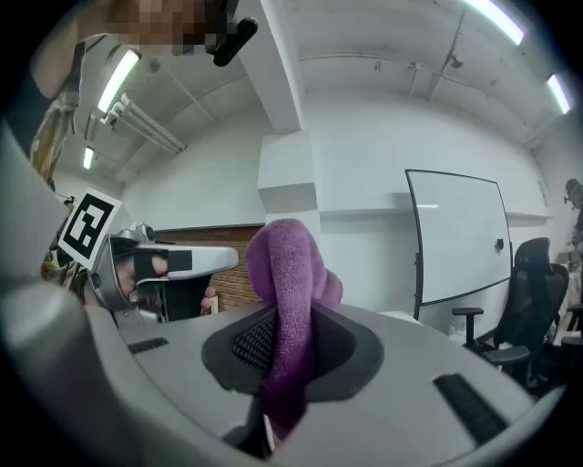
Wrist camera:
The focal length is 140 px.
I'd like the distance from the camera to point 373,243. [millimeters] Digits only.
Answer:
1009
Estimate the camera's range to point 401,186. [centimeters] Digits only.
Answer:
89.2
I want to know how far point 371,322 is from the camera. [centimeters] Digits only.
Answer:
6.1
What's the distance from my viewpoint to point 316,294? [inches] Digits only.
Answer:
4.1
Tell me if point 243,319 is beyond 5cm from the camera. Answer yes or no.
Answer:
yes
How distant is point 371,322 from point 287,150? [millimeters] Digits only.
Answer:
1119
